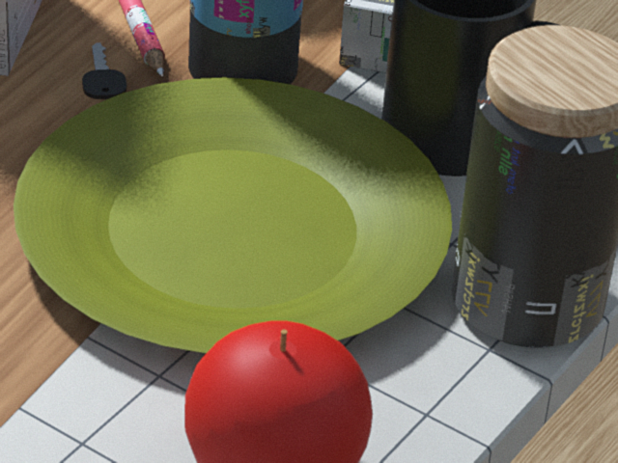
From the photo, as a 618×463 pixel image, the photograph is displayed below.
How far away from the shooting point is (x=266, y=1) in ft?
3.616

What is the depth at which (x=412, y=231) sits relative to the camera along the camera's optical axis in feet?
3.419

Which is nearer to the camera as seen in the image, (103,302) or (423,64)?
(103,302)

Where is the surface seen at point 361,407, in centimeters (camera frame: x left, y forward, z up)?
(-2.2, 88.6, -7.3)

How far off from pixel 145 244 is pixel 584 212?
0.729ft

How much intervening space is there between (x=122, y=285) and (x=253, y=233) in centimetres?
7.8

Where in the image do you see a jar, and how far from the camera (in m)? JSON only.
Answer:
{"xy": [541, 189], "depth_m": 0.935}

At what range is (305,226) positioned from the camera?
3.457 ft

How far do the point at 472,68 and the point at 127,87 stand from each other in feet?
0.649

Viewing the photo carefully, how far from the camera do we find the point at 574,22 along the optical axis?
109.67 inches

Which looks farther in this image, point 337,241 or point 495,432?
point 337,241

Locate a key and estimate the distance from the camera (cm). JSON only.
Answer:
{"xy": [102, 77], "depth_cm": 114.2}

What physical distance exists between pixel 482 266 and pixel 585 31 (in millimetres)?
117

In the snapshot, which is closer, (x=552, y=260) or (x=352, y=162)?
(x=552, y=260)

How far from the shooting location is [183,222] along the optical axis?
105.0 cm

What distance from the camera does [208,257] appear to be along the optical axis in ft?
3.383

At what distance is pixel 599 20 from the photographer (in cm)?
279.3

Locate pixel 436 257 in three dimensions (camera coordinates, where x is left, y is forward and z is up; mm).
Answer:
(-61, 1022, -12)

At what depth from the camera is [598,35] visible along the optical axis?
0.957 m
